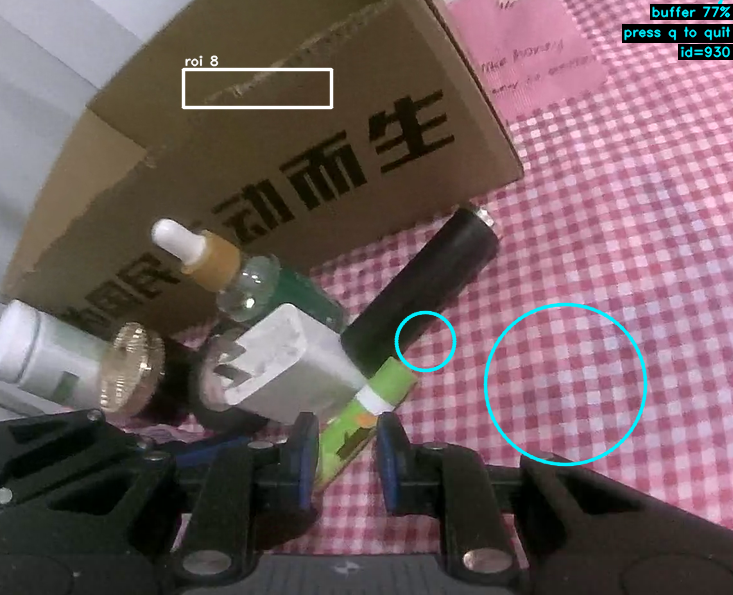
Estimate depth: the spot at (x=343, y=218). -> about 8.2 inches
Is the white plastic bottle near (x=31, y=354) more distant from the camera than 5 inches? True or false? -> true
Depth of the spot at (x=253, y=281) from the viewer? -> about 6.9 inches
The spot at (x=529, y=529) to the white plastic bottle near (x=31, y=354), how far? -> about 10.4 inches
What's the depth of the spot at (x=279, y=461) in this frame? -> about 3.7 inches
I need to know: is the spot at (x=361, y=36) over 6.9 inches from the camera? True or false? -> false
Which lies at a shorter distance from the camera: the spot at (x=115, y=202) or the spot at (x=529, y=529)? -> the spot at (x=529, y=529)
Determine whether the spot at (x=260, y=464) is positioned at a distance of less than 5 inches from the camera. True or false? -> true
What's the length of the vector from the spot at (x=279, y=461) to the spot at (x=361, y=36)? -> about 4.6 inches
